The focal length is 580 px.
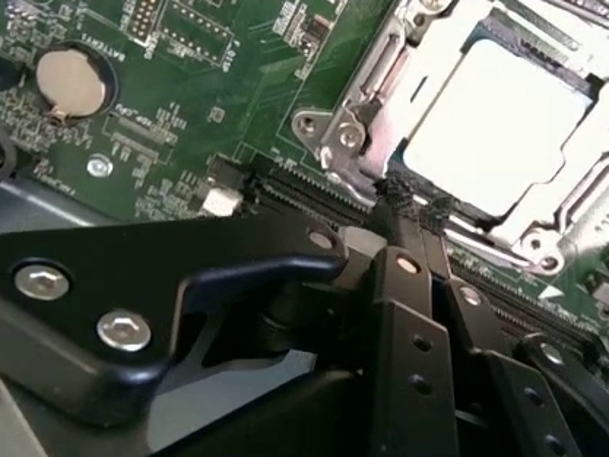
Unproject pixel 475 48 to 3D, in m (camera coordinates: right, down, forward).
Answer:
(0.046, -0.049, 0.156)

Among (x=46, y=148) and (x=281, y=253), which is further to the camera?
(x=46, y=148)

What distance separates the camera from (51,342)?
69mm

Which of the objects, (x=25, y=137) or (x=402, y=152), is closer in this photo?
(x=402, y=152)

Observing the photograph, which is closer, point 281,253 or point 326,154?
point 281,253

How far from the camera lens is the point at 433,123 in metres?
0.167

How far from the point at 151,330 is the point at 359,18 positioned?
4.72 inches

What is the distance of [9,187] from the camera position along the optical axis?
195mm

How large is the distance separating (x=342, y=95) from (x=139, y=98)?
6.2 centimetres

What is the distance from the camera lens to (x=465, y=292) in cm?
12.2

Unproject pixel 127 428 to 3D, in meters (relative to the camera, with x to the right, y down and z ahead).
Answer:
(-0.022, 0.025, 0.073)

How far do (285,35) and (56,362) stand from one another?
0.410ft

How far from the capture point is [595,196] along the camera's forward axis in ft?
0.569

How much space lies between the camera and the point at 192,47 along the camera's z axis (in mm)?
175

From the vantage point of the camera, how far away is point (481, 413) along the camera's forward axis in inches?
3.55

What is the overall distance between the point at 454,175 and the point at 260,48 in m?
0.068

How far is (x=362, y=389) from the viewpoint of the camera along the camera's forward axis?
3.23 inches

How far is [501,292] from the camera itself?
0.196 meters

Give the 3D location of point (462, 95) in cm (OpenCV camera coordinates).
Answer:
(4.5, -3.7, 16.3)

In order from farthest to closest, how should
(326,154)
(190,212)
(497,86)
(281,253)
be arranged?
1. (190,212)
2. (326,154)
3. (497,86)
4. (281,253)

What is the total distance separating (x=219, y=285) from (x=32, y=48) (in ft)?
0.415

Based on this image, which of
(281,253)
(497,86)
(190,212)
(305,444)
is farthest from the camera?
(190,212)

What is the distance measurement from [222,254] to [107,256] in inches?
0.73
